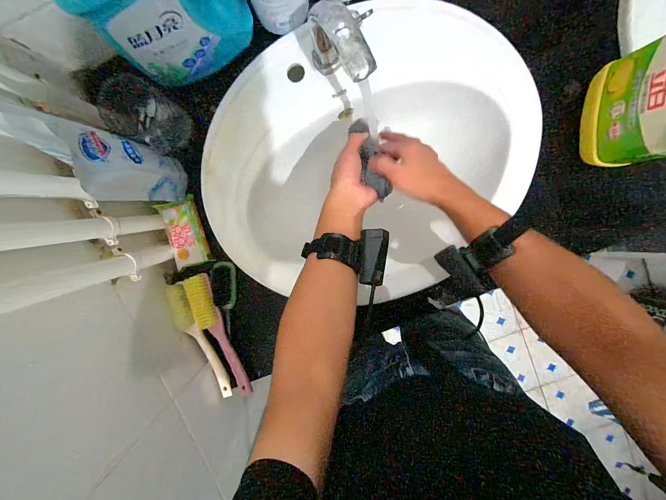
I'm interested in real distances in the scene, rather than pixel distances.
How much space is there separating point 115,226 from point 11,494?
0.285 metres

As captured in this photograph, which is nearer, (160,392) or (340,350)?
(340,350)

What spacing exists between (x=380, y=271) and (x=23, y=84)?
0.472 metres

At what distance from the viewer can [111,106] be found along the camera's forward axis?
405mm

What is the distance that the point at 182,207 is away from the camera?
0.467 meters

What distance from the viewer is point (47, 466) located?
244 mm

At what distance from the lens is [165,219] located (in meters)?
0.465

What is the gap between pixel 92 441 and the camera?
29.2cm

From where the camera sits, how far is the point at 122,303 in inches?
15.76

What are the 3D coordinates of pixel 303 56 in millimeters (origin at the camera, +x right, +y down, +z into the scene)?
(-45, -295, 434)

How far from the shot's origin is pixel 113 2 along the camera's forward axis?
0.980 feet

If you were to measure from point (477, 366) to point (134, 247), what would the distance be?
56.9cm

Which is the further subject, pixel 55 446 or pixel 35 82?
pixel 35 82

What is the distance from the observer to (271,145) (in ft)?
1.556

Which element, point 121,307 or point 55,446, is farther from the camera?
point 121,307

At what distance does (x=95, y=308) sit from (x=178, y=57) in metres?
0.351

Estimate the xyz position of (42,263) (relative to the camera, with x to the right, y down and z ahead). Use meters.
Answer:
(-0.310, 0.014, 0.303)

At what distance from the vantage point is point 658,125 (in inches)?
13.47

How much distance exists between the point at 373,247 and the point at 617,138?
0.375m

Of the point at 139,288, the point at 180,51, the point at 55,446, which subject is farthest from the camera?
the point at 139,288

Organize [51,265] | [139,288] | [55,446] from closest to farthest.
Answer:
[55,446] → [51,265] → [139,288]

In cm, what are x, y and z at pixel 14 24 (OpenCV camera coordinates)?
(-40.7, -28.8, 36.3)

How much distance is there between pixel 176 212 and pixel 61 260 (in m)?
0.167
